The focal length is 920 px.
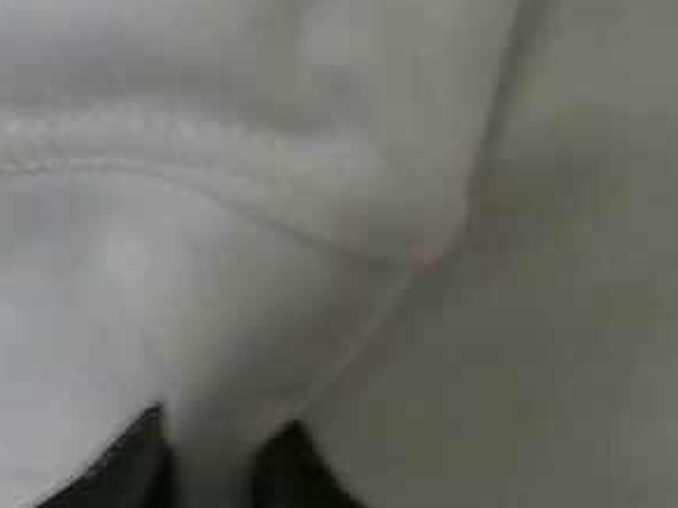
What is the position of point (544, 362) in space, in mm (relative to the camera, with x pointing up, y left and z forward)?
(-17, -31, 140)

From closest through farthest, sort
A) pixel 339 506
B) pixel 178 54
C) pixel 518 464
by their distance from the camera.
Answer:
pixel 339 506
pixel 178 54
pixel 518 464

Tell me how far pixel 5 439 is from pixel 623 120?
0.113 metres

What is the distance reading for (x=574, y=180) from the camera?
12.8cm

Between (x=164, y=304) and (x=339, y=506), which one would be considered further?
(x=164, y=304)

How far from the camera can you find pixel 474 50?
123 millimetres

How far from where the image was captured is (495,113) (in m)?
0.127

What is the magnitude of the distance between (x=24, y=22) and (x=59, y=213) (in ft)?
0.098

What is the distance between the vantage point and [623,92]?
123 mm

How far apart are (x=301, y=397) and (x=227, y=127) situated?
0.146 ft

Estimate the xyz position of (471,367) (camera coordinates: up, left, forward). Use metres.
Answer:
(-0.017, -0.020, 0.141)

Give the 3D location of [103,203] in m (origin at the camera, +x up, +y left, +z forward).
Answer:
(0.008, 0.036, 0.137)

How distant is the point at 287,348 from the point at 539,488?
0.049 m

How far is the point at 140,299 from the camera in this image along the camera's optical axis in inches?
5.52

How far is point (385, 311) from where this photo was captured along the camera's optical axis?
14.0cm

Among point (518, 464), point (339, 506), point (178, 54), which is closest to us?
point (339, 506)

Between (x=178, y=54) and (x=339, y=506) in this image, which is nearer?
(x=339, y=506)

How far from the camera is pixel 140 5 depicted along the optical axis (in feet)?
0.394

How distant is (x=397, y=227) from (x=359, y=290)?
1.2cm

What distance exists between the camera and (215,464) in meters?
0.136

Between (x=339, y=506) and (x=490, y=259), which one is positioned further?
(x=490, y=259)

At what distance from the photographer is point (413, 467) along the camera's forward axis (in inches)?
5.91

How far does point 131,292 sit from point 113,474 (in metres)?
0.037
